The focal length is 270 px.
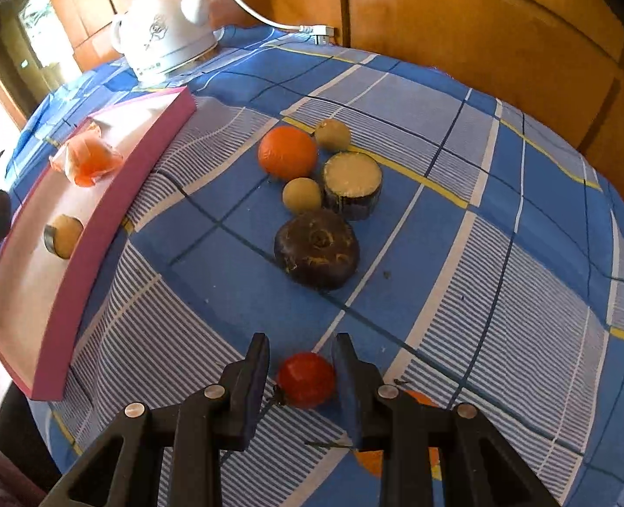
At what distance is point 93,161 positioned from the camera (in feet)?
0.56

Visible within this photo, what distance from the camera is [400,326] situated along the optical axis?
0.13 meters

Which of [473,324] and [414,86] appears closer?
[473,324]

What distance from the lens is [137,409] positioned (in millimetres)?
59

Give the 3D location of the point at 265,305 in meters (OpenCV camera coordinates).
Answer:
(-0.025, 0.027, 0.139)

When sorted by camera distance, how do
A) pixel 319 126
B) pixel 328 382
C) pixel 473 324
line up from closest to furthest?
pixel 328 382 < pixel 473 324 < pixel 319 126

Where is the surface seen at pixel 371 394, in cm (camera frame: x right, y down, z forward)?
(2.0, 4.5, 7.6)

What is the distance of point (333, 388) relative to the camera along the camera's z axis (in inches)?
4.01

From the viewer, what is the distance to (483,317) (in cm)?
12.8

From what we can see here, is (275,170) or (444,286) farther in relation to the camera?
(275,170)

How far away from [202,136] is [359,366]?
0.22 metres

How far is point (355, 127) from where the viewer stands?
0.666 feet

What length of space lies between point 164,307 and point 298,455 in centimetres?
10.9

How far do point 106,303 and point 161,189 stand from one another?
8.8cm

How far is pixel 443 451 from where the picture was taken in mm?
56

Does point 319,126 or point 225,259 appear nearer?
point 225,259

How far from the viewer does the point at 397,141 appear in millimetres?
193

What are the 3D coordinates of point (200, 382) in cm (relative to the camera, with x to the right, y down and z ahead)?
(-5.8, 6.6, 11.9)

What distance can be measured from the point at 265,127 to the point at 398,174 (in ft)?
0.38

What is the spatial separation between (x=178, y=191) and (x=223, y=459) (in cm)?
17.2

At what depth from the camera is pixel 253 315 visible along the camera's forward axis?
136 millimetres

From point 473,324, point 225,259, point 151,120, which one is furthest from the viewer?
point 151,120

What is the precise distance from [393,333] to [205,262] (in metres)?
0.11
